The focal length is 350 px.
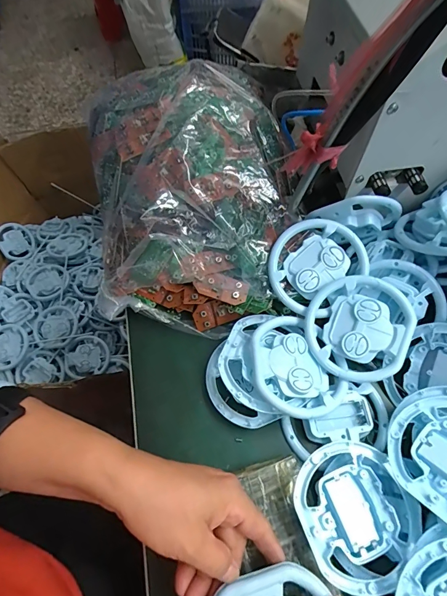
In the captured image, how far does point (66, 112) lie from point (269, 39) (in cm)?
148.8

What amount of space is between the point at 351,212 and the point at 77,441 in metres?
0.34

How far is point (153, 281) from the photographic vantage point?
1.297 feet

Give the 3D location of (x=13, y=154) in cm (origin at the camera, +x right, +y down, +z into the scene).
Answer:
(-53.9, -36.7, 90.6)

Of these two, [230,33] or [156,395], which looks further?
[230,33]

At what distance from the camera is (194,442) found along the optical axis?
35.2cm

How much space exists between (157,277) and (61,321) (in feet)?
1.75

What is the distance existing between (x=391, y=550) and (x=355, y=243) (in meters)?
0.28

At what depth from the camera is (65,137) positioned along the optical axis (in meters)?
0.84

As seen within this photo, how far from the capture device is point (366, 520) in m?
0.29

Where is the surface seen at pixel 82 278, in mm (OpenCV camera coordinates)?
(-352, -48, 882)

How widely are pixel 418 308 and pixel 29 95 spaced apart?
1.89 metres

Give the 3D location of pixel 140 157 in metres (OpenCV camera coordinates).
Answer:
(-0.089, -0.151, 0.380)

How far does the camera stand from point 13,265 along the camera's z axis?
0.94 m

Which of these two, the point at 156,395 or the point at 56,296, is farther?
the point at 56,296

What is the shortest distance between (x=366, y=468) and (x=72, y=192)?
1.09 m

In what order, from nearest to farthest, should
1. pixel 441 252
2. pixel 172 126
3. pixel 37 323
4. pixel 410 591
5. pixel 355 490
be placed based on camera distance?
pixel 410 591 < pixel 355 490 < pixel 441 252 < pixel 172 126 < pixel 37 323

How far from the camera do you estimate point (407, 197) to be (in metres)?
0.40

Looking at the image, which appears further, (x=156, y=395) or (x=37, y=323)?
(x=37, y=323)

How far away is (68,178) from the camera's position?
103.2 cm

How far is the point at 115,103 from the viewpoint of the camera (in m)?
0.43

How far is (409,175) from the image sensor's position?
1.224 feet

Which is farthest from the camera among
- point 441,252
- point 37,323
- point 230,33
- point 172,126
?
point 37,323
